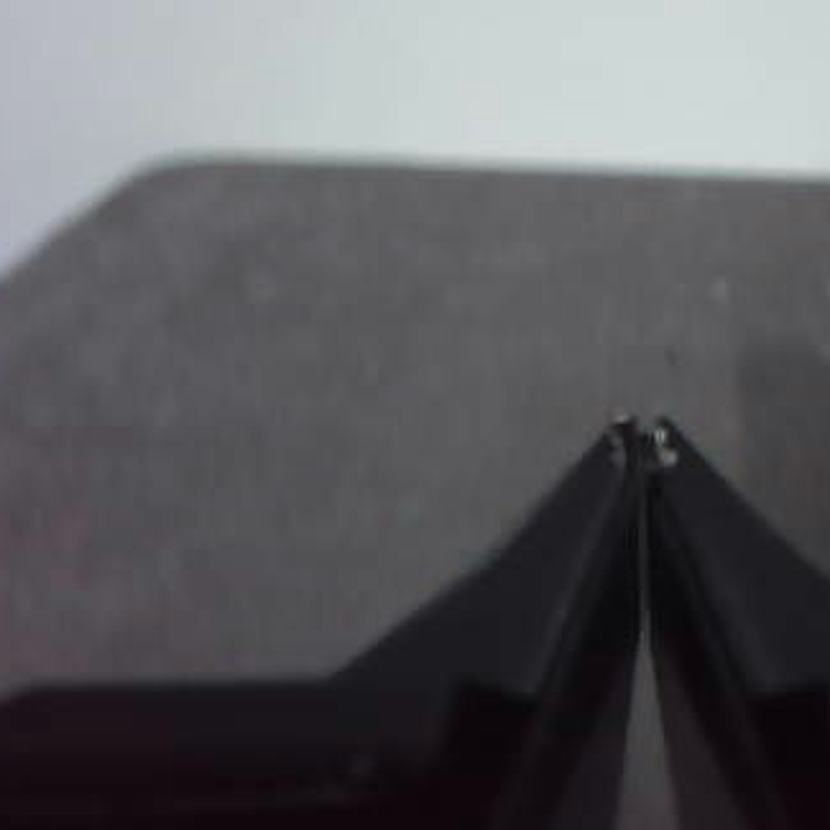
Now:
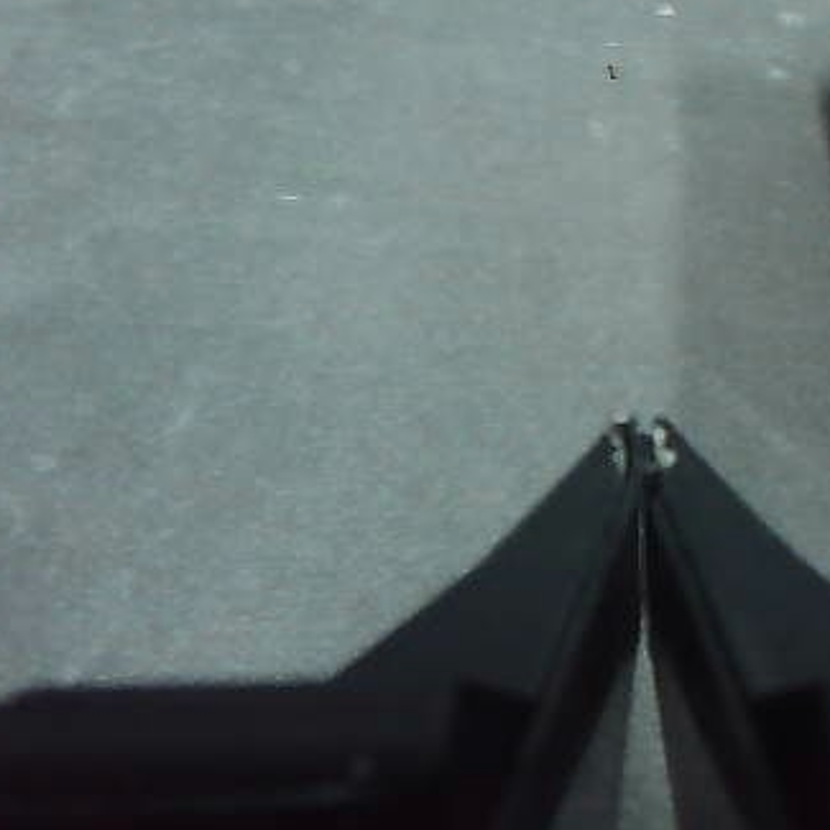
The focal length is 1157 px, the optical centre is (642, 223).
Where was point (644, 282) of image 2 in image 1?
hidden
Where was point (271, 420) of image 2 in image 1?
hidden
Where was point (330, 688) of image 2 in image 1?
on the gripper
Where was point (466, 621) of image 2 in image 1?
on the gripper
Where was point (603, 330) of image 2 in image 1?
hidden
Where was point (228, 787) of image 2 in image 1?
on the gripper
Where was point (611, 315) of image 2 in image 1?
hidden
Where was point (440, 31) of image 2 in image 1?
[508, 324]
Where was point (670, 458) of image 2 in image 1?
on the gripper
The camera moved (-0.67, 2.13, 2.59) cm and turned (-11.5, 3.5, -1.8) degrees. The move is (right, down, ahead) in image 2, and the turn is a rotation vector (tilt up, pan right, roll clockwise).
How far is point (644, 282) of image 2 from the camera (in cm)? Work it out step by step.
In image 1: hidden, so can't triangulate
Depth by eye ≈ 37.4 cm
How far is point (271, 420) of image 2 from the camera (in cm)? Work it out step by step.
In image 1: hidden, so can't triangulate
Depth by eye ≈ 30.2 cm
